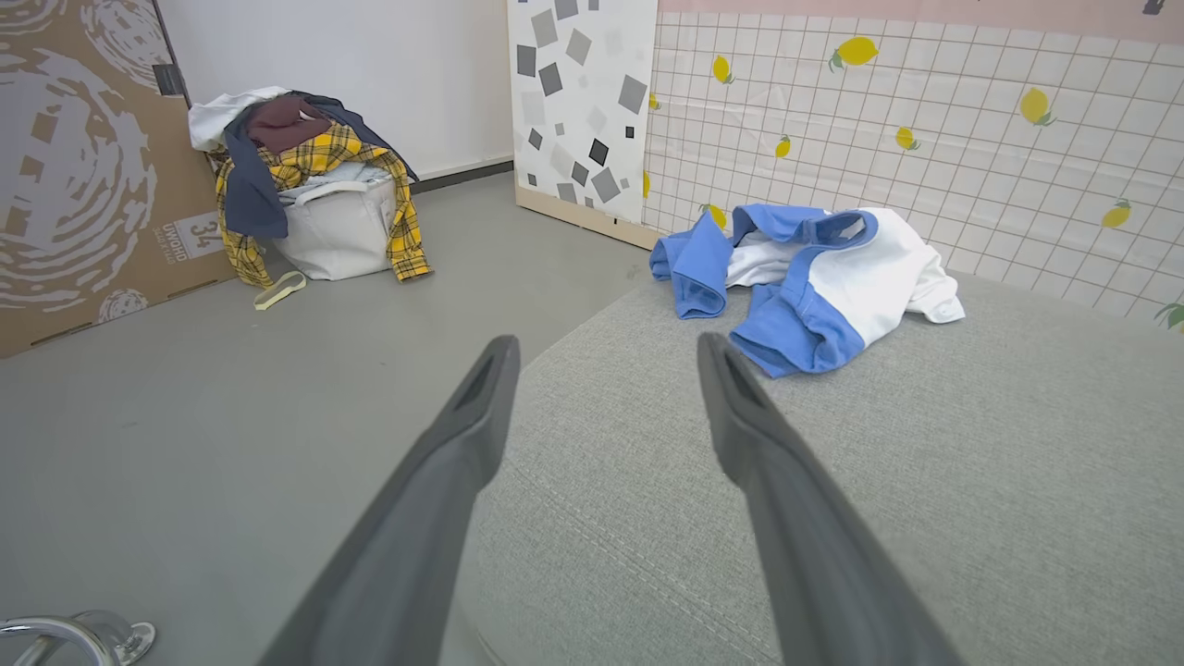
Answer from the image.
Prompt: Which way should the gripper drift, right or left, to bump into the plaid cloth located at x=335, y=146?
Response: Left.

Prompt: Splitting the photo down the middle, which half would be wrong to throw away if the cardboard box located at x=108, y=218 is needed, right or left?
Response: Left.

